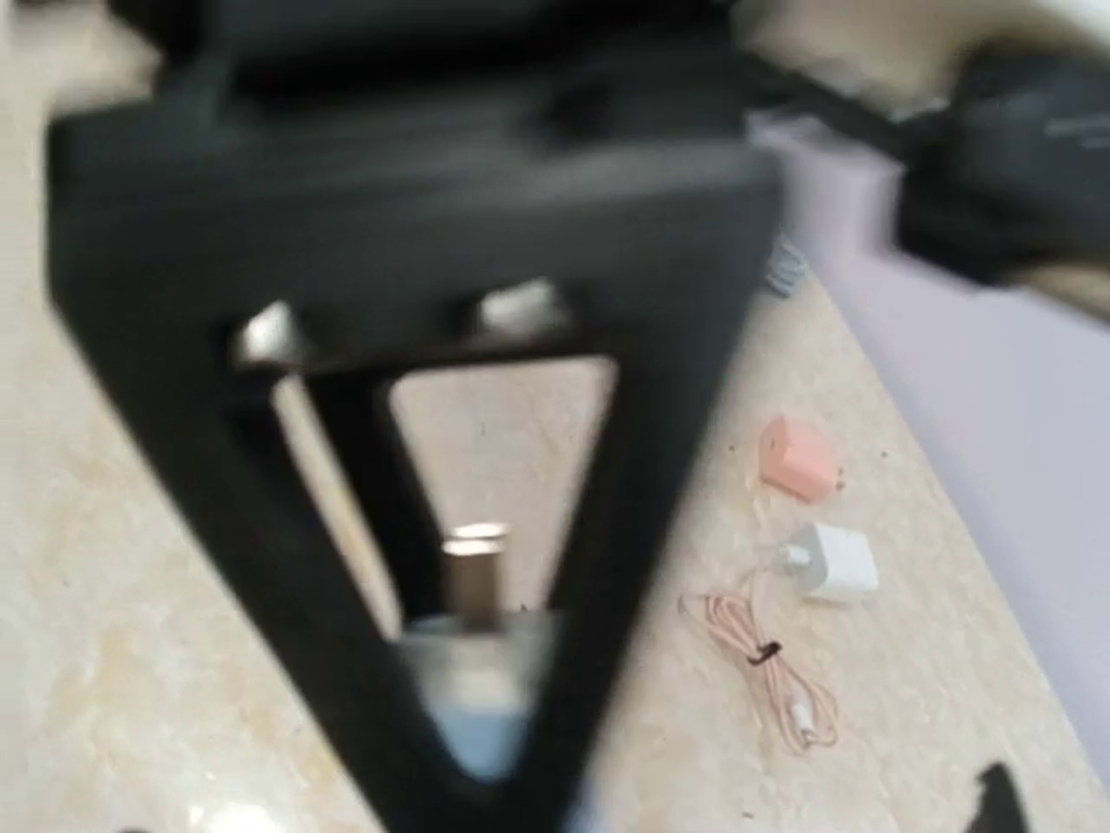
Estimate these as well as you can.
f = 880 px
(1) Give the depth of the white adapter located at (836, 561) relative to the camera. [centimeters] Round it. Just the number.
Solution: 49
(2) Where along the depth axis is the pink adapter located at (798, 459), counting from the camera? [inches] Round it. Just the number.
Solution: 21
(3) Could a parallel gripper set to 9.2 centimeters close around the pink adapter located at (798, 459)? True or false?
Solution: True.
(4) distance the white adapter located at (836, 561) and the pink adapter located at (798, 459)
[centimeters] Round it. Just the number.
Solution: 7
